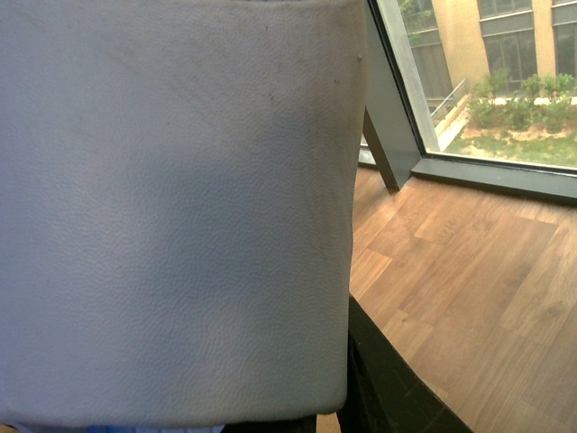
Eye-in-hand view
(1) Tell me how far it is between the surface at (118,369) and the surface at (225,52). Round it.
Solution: Straight line: 6 centimeters.
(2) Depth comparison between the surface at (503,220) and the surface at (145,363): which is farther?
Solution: The surface at (503,220) is further.
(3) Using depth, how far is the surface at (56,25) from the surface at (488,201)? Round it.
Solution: The distance is about 114 centimeters.
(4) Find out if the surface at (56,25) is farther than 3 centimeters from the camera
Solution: Yep.
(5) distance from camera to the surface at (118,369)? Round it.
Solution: 6 centimeters, roughly.
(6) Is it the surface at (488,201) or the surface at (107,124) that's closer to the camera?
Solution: The surface at (107,124), it seems.
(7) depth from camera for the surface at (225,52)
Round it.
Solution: Around 6 centimeters.
